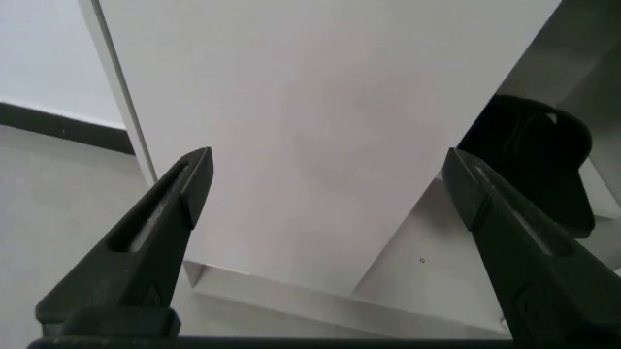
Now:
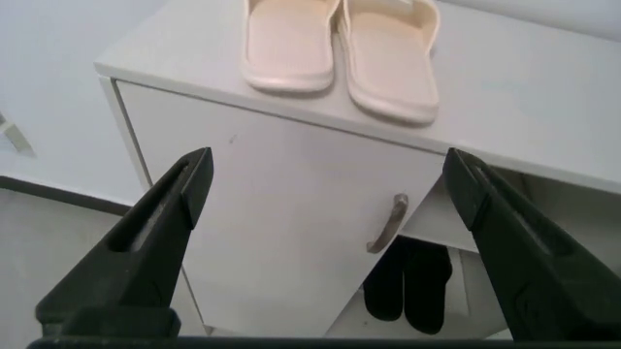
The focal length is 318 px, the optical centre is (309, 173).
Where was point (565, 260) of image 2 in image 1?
on the gripper
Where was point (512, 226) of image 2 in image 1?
on the gripper
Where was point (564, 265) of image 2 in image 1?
on the gripper
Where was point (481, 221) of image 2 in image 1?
on the gripper
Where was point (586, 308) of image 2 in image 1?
on the gripper
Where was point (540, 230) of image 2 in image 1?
on the gripper
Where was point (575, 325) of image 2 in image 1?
on the gripper
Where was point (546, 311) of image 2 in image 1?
on the gripper
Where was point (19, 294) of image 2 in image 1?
out of view
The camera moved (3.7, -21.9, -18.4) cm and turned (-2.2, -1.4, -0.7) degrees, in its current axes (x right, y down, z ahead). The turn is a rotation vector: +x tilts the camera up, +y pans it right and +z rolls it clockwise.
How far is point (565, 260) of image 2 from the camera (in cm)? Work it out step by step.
Same point in image 1: it moves with the camera, so can't triangulate
Depth by eye ≈ 7.4 cm
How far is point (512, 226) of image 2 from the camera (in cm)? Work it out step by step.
Same point in image 1: it moves with the camera, so can't triangulate
Depth by eye ≈ 8.5 cm
